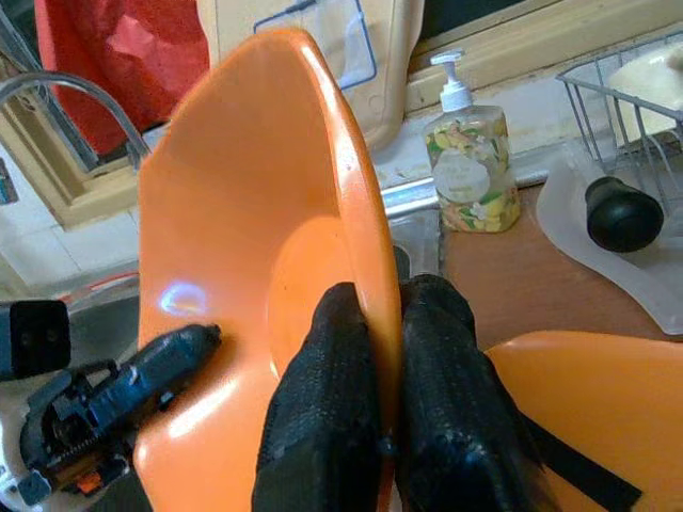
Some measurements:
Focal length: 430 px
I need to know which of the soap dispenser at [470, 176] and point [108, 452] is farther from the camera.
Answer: soap dispenser at [470, 176]
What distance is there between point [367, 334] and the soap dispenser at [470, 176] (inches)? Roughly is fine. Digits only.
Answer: 15
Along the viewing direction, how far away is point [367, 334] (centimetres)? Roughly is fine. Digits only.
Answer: 7
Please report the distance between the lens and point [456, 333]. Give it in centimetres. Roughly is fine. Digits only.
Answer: 7
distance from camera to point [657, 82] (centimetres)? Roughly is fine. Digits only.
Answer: 37
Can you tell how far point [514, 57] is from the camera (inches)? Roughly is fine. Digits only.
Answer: 19
